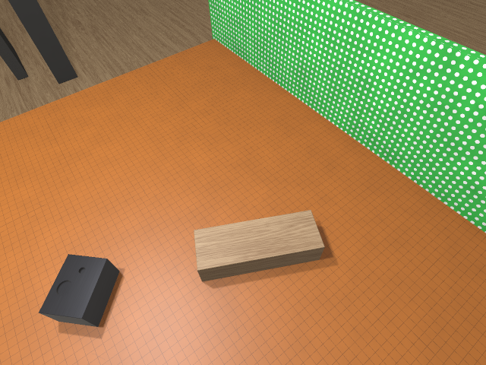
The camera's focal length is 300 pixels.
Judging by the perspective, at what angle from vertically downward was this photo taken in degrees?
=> 37°
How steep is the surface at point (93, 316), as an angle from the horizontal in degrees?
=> 90°
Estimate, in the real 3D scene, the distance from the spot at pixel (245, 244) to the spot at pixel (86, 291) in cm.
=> 29 cm
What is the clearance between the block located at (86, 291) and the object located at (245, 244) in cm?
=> 16 cm
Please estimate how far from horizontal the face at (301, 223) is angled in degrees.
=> 0°
